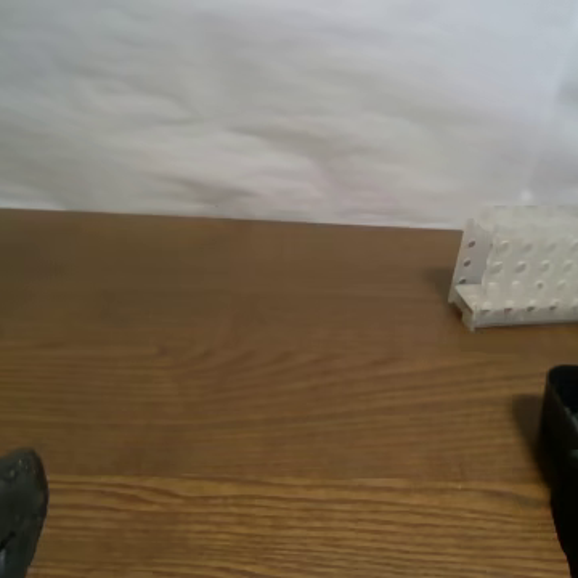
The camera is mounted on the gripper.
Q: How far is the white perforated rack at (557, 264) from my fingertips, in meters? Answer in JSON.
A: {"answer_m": 0.413}
